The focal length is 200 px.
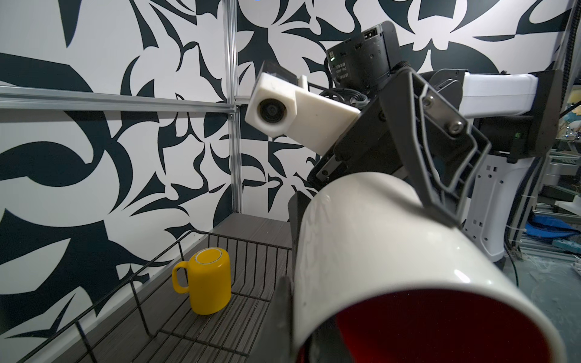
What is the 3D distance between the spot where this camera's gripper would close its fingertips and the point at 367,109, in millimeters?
109

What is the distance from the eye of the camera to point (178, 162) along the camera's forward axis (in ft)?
2.053

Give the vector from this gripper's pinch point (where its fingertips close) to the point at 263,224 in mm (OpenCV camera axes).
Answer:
(-133, 139, 736)

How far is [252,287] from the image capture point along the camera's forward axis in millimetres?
513

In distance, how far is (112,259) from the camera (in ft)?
1.528

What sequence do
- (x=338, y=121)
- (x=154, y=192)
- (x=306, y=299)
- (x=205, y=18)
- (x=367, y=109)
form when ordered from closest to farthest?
(x=306, y=299)
(x=367, y=109)
(x=338, y=121)
(x=154, y=192)
(x=205, y=18)

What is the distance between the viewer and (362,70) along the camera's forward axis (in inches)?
7.78

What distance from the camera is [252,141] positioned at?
2.780 ft

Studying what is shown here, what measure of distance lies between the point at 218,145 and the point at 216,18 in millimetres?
407

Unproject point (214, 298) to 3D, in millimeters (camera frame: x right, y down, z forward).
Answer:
(-166, 235, 410)

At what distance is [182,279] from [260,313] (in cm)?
24.4

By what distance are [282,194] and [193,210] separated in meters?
0.345

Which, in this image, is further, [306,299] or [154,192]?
[154,192]

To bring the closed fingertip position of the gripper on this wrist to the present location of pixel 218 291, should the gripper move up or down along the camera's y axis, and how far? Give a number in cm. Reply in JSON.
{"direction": "down", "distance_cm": 17.3}

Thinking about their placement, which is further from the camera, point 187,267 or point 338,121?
point 187,267

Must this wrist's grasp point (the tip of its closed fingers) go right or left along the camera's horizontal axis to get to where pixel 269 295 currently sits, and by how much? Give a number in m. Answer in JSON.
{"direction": "left", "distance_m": 0.065}

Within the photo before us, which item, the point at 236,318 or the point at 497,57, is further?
the point at 497,57

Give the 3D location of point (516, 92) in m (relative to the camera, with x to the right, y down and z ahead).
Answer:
(0.337, -0.118, 0.309)

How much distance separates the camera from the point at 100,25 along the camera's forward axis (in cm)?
39.4

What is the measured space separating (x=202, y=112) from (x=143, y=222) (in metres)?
0.365

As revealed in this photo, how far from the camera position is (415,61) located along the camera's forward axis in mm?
628

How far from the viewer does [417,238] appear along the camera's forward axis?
0.060 meters

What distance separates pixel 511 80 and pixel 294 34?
607 mm

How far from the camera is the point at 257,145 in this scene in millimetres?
846

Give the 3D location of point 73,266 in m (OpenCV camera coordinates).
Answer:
(-0.440, 0.170, 0.399)

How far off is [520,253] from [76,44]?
1.255 m

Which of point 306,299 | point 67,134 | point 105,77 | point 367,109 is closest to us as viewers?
point 306,299
